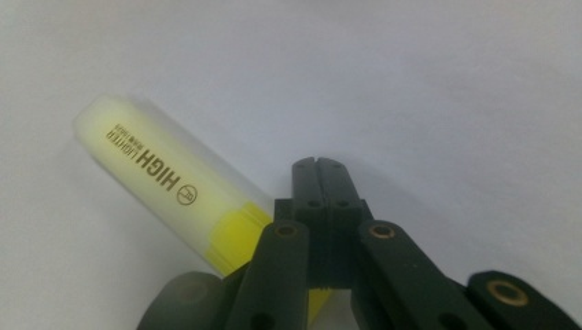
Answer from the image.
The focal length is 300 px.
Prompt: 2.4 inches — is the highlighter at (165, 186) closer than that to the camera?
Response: no

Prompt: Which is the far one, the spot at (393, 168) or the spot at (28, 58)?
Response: spot at (28, 58)

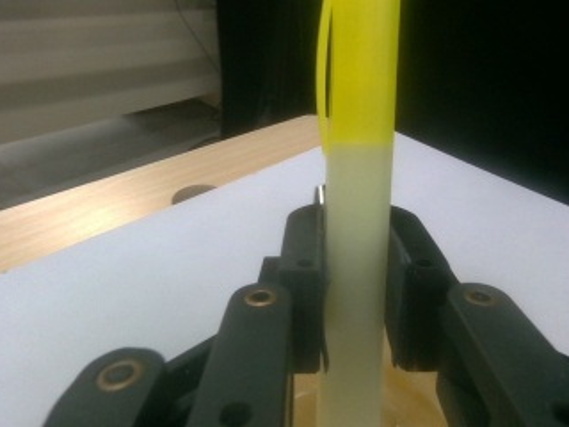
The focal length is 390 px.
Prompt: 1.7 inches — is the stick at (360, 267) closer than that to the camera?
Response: no

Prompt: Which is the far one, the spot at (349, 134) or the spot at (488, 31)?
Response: spot at (488, 31)

